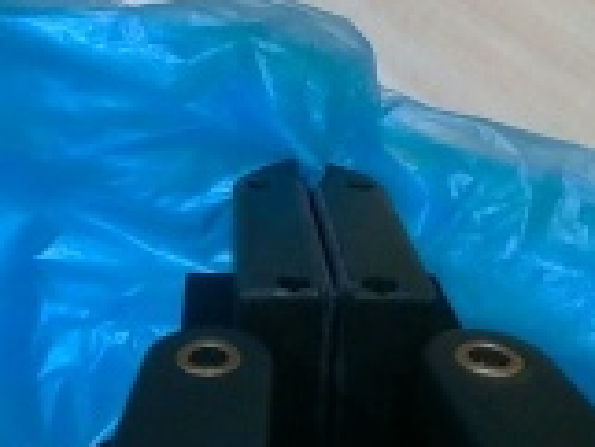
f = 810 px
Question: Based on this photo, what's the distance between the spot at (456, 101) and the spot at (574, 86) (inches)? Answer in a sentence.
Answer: The segment joining the spot at (456, 101) and the spot at (574, 86) has a length of 1.1 inches.

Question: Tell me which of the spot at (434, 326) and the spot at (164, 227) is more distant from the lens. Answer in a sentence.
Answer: Measured from the camera, the farther of the spot at (434, 326) and the spot at (164, 227) is the spot at (164, 227).

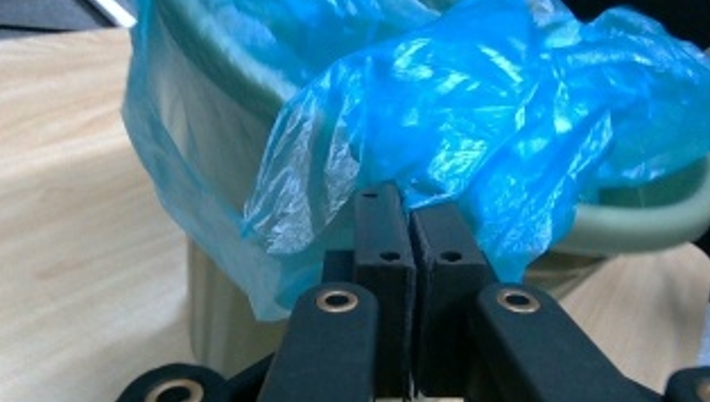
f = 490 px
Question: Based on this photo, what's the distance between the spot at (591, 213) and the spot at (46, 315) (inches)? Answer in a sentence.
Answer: The segment joining the spot at (591, 213) and the spot at (46, 315) has a length of 10.6 inches.

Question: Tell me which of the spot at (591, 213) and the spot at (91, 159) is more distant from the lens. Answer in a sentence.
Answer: Measured from the camera, the farther of the spot at (591, 213) and the spot at (91, 159) is the spot at (91, 159).

